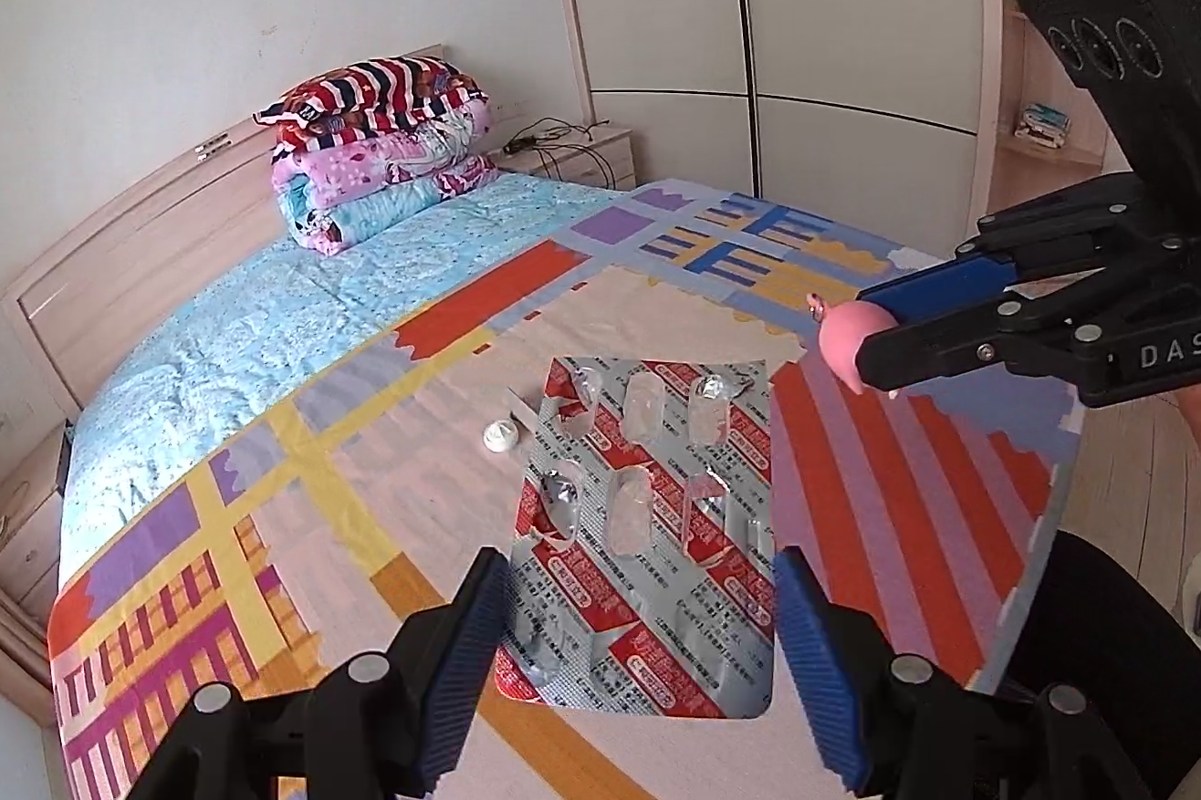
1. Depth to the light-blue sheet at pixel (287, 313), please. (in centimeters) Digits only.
113.1
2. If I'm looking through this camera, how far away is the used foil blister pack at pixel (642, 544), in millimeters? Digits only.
121
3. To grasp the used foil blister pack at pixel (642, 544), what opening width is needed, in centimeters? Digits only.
5.8
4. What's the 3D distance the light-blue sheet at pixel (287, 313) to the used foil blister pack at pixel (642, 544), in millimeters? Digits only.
1347
